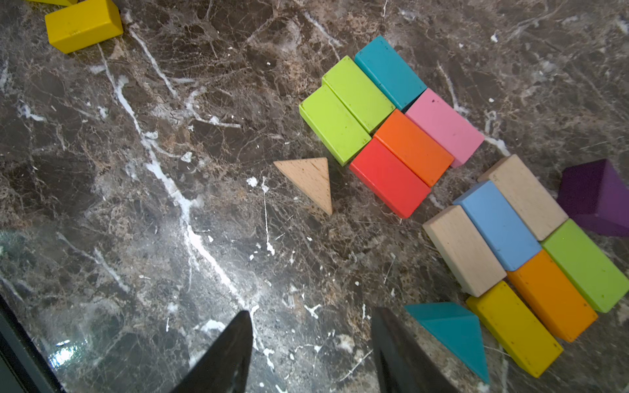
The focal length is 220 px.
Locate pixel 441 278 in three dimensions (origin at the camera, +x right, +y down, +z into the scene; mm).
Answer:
(104, 64, 179)

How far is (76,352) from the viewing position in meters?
0.18

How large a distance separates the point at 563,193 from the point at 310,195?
20.9cm

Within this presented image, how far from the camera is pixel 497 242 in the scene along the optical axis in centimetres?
16.7

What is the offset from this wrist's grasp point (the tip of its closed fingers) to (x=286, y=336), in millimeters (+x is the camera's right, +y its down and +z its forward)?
(-22, 56, 83)

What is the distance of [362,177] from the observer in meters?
0.18

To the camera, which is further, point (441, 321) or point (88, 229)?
point (88, 229)

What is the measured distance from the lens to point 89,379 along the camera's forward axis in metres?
0.18

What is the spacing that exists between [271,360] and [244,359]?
113mm

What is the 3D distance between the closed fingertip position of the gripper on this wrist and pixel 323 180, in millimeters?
90

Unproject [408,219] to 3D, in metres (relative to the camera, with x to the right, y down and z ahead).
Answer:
(0.080, 0.019, 0.186)

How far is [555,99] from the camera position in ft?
0.64

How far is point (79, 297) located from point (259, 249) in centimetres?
15.8

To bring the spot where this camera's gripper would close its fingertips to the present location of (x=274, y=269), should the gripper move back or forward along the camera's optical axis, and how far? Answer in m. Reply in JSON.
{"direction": "forward", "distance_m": 0.089}

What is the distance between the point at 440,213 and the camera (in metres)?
0.18

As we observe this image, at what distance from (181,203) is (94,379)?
0.485 ft

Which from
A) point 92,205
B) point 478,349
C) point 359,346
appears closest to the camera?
point 478,349

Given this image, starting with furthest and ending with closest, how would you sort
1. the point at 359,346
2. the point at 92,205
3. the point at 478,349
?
the point at 92,205 > the point at 359,346 > the point at 478,349

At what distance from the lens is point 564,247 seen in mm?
165

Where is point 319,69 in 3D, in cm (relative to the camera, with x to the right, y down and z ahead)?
(0.6, -10.8, 20.3)

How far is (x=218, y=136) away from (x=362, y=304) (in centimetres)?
18.4

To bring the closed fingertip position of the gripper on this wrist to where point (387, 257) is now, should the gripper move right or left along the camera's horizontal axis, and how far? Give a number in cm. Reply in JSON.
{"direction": "right", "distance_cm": 6.1}

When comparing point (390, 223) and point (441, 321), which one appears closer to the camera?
point (441, 321)

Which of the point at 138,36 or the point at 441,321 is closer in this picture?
the point at 441,321

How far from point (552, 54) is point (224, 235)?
13.00 inches

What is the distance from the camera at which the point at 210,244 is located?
0.617 feet

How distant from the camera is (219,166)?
0.642 feet
